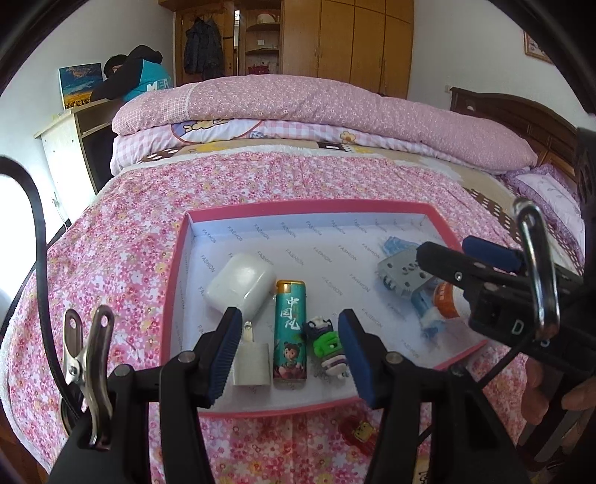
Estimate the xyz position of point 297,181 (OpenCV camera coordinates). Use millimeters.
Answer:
(14, -117, 354)

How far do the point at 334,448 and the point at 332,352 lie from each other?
0.242ft

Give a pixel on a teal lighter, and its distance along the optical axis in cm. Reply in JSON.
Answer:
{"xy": [289, 333], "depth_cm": 15.4}

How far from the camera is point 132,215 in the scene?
265 millimetres

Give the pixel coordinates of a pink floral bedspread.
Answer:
[130, 238]

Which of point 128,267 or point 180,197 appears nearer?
point 128,267

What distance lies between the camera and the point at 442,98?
1.522m

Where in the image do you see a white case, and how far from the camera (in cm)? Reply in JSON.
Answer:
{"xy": [240, 285], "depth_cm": 16.5}

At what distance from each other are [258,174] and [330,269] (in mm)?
230

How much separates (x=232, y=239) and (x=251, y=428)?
0.168m

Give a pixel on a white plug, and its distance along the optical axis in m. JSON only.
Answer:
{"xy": [251, 363], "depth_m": 0.127}

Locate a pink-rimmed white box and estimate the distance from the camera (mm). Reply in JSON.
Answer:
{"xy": [175, 283], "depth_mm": 162}

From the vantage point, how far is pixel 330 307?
7.11 inches

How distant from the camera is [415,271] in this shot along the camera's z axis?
181 mm

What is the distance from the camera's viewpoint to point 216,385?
6.8cm

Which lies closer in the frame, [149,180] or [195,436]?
[195,436]

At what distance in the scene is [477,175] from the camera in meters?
0.632

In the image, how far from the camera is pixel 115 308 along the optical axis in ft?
0.512

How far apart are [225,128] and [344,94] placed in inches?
14.92

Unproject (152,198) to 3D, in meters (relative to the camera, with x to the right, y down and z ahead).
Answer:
(-0.216, -0.089, 0.308)

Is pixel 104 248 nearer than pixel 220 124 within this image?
Yes

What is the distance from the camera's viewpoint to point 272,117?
0.560m

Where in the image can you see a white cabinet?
(71, 149)
